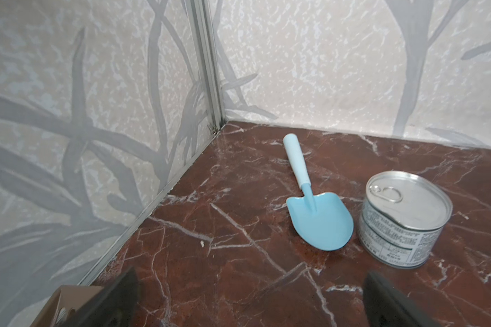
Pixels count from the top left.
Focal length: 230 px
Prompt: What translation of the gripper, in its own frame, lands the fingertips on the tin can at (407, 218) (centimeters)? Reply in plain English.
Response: It's 15.1 cm right, 6.2 cm down and 10.6 cm forward in the gripper's frame.

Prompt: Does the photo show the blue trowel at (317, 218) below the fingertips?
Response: No.

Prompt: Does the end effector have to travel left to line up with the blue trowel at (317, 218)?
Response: No.

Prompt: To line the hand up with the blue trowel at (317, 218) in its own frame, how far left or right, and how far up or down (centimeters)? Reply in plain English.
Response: Go 9.1 cm right and 11.7 cm down.

